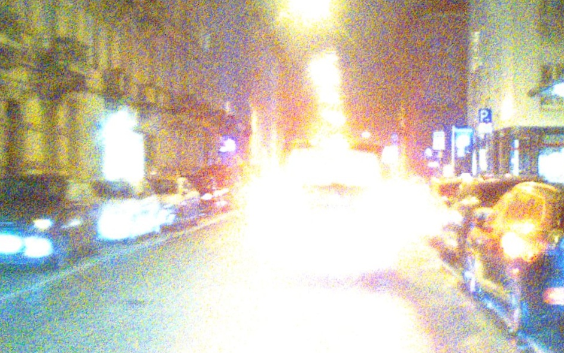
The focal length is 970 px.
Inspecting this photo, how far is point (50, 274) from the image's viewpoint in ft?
47.7

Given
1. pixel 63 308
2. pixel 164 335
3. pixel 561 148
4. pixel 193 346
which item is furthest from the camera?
pixel 561 148

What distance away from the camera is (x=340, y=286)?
1317 centimetres

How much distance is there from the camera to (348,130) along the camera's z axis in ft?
44.1

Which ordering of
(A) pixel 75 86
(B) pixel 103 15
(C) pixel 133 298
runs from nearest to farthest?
(C) pixel 133 298, (A) pixel 75 86, (B) pixel 103 15

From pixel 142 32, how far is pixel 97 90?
8.37 m

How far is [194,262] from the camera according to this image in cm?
1638

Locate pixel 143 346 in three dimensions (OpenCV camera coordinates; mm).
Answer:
(-1212, 1425, 8475)

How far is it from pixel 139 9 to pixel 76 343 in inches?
1390

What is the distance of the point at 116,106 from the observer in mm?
34592

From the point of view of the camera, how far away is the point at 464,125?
30.1 metres

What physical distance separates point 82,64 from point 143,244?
15436 mm

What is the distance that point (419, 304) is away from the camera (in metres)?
11.5

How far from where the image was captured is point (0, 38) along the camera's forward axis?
2295 cm

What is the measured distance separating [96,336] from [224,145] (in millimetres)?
57277

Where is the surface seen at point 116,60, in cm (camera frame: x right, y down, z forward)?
(-660, -441, 3856)

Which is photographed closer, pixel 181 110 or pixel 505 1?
pixel 505 1

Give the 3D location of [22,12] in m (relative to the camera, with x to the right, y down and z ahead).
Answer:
(-7.54, -4.51, 28.10)

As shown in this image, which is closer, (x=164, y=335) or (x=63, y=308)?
(x=164, y=335)

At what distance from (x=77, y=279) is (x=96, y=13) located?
24054mm

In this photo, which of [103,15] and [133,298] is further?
[103,15]

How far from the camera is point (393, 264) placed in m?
13.4

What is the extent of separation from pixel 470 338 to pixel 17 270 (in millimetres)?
8432
